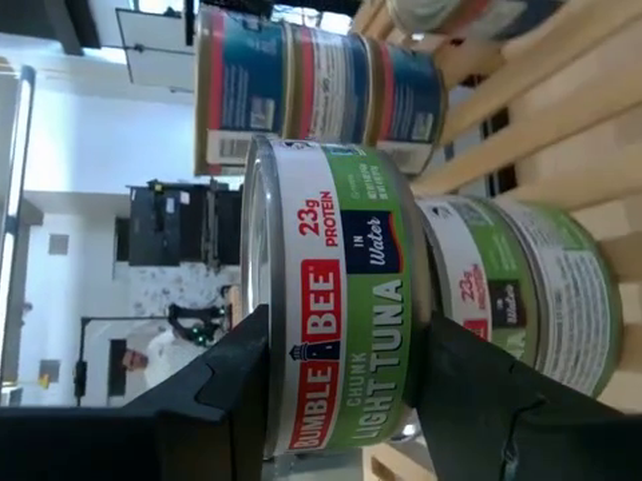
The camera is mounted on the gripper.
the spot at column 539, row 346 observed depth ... 125 millimeters.
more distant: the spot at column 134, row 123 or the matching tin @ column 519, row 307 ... The spot at column 134, row 123.
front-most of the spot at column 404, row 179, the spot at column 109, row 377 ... The spot at column 404, row 179.
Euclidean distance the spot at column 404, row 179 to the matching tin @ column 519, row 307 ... 55 millimeters.
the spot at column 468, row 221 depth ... 132 millimeters.
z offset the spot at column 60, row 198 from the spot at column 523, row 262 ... 3654 millimeters.
